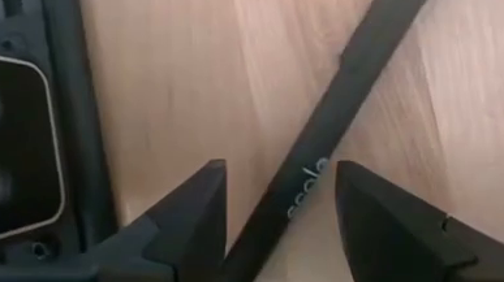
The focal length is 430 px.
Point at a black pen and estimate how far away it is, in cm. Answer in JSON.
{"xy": [343, 115], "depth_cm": 10.8}
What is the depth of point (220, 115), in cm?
12.0
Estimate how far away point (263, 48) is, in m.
0.118
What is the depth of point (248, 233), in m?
0.112
